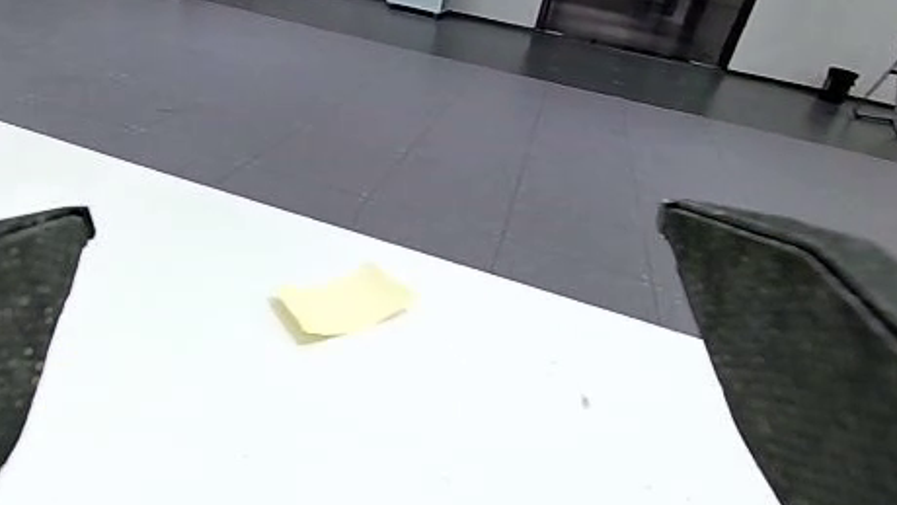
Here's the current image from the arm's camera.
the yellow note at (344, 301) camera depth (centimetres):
40.9
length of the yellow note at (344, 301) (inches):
3.7
